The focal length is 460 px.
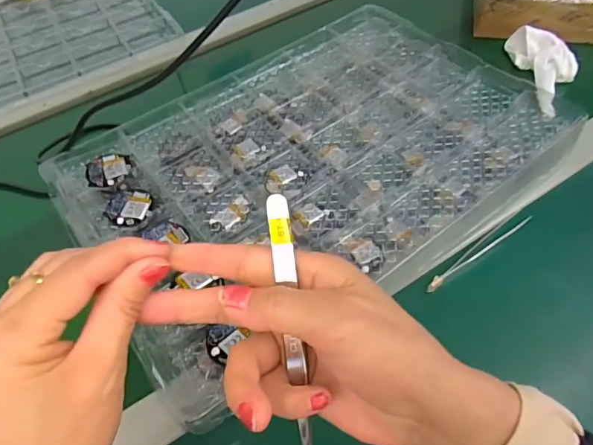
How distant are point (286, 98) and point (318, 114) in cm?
4.9

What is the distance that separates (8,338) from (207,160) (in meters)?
0.324

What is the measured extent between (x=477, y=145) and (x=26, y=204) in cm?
51.0

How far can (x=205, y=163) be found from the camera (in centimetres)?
46.7

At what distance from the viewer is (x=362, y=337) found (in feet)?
0.588

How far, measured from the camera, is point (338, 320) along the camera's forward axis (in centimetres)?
18.1

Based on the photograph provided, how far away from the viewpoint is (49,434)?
167 millimetres

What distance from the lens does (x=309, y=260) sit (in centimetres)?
20.8

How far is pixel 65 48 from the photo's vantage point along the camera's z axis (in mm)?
638

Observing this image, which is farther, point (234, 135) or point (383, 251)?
point (234, 135)

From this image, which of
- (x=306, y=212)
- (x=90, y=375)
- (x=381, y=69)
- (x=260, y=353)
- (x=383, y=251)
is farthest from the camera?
(x=381, y=69)

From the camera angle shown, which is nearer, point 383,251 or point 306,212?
point 383,251

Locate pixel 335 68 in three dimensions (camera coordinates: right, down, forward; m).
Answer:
(0.047, -0.182, 0.541)

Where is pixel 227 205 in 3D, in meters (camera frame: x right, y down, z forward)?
(-0.065, -0.017, 0.432)

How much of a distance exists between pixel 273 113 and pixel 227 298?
34.4cm

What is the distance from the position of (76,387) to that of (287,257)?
0.321 feet

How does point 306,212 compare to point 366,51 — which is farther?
point 366,51

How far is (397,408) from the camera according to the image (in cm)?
18.9

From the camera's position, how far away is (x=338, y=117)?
48.6cm

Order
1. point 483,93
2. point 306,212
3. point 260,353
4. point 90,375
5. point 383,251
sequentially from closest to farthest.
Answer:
point 90,375 < point 260,353 < point 383,251 < point 306,212 < point 483,93

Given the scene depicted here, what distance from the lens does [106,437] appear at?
0.186 m

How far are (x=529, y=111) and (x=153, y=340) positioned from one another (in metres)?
0.409

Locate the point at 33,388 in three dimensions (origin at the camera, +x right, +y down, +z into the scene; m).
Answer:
(-0.094, 0.059, 0.163)
